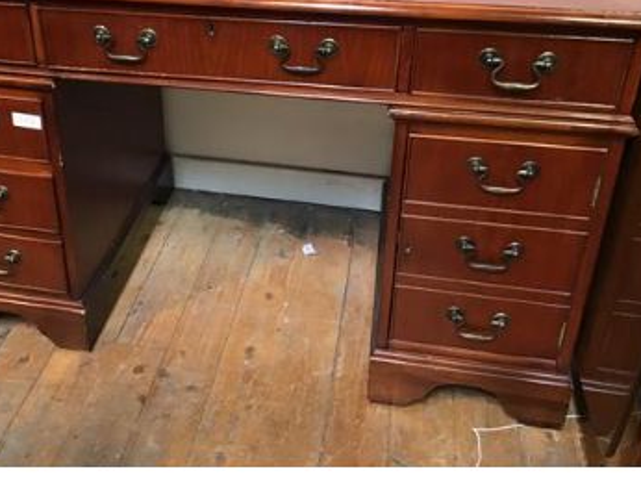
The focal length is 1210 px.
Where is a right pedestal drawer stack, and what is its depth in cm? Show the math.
Pixel: (497, 214)
Endpoints: (460, 380), (538, 36)
Size in the image = sqrt((538 - 460)^2 + (380 - 36)^2) = 353 px
Real size ≈ 61.4 cm
Depth = focal length * real size / size in the image = 1210 * 61.4 / 353 = 210.5 cm
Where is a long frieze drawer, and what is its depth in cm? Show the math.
Pixel: (221, 47)
Endpoints: (43, 36), (395, 58)
Size in the image = sqrt((395 - 43)^2 + (58 - 36)^2) = 353 px
Real size ≈ 59.9 cm
Depth = focal length * real size / size in the image = 1210 * 59.9 / 353 = 205.3 cm
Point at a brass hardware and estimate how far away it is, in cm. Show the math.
Pixel: (517, 86)
Endpoints: (480, 62), (551, 71)
Size in the image = sqrt((551 - 480)^2 + (71 - 62)^2) = 72 px
Real size ≈ 11.5 cm
Depth = focal length * real size / size in the image = 1210 * 11.5 / 72 = 193.3 cm
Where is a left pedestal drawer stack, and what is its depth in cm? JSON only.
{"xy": [6, 164], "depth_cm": 228.9}
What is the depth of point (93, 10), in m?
2.067
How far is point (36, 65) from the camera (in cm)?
215.3
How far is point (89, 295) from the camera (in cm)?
245.5
